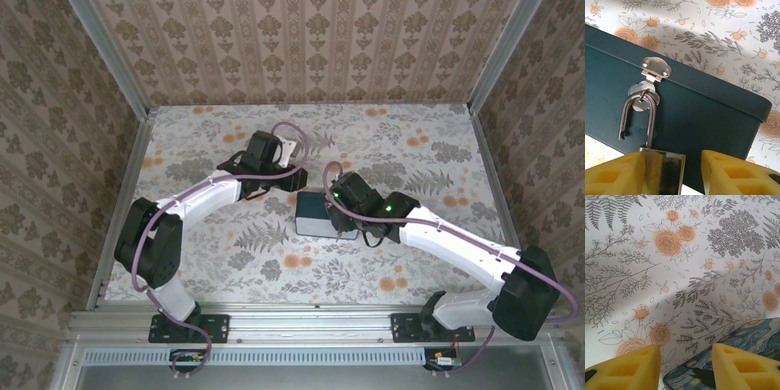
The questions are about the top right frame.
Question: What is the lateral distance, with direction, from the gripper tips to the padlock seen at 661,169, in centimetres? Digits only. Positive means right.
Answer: -0.6

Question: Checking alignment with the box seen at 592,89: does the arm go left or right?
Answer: left

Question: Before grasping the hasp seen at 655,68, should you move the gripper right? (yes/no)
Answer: No

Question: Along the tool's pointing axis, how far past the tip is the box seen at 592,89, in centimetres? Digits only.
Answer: 3.9

